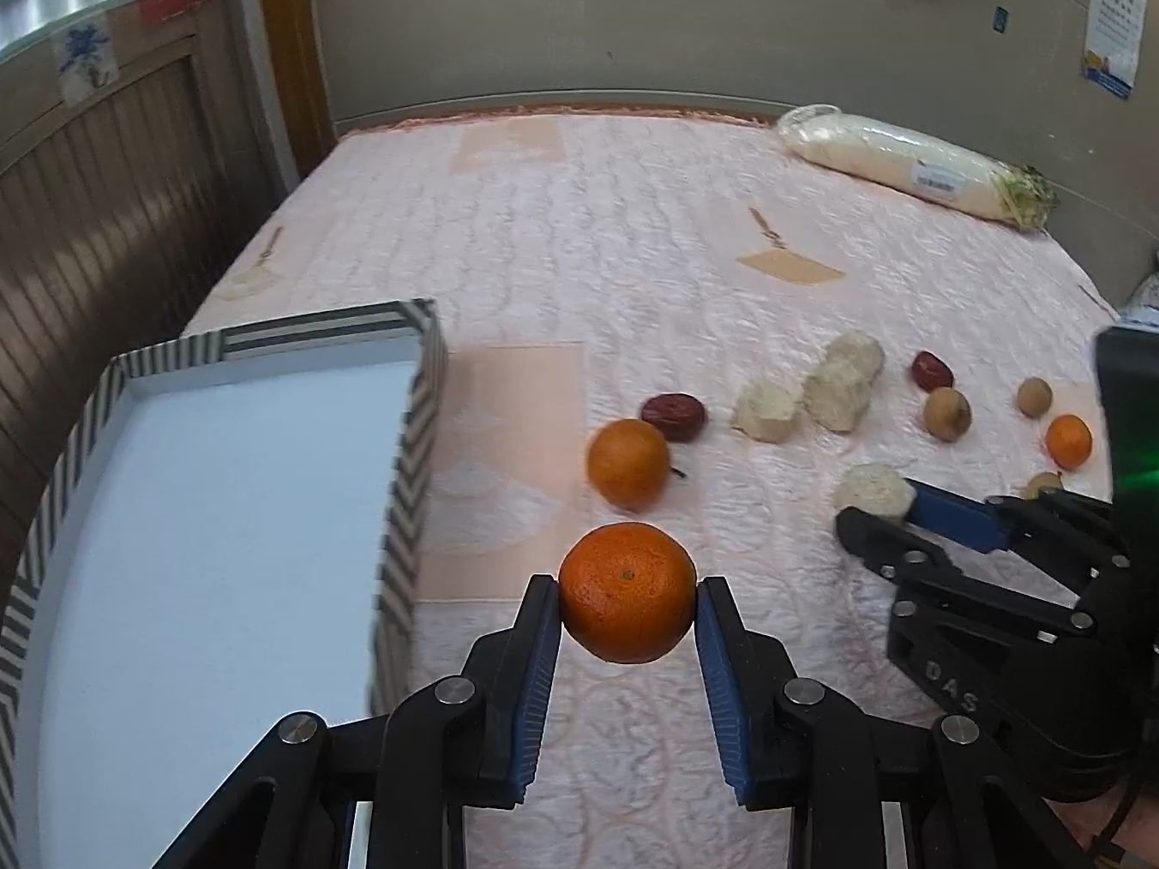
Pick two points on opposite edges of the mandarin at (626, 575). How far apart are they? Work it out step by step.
True size ~ 3.4 cm
Opposite edges: (621, 523), (637, 664)
Size in the image = sqrt((637 - 621)**2 + (664 - 523)**2) = 142 px
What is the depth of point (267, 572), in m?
0.175
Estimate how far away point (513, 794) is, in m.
0.065
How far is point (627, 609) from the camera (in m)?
0.112
